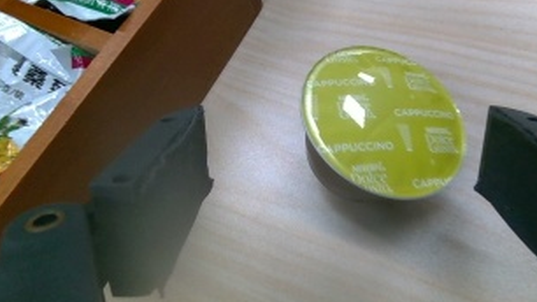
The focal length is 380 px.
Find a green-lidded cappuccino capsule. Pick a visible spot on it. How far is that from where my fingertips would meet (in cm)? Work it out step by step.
Where the fingertips would meet: pixel (340, 127), depth ~ 11.2 cm
Green-lidded cappuccino capsule: pixel (381, 115), depth ~ 10.9 cm
Ahead = object depth - fingertip depth = 10.9 - 11.2 = -0.3 cm
Right of the fingertips ~ 1.2 cm
Down from the fingertips ~ -0.4 cm
Straight-line distance = sqrt(ahead**2 + right**2 + down**2) = sqrt((-0.3)**2 + 1.2**2 + (-0.4)**2) = 1.3 cm
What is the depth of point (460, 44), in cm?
16.2
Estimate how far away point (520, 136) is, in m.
0.081
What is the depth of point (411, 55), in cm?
16.3
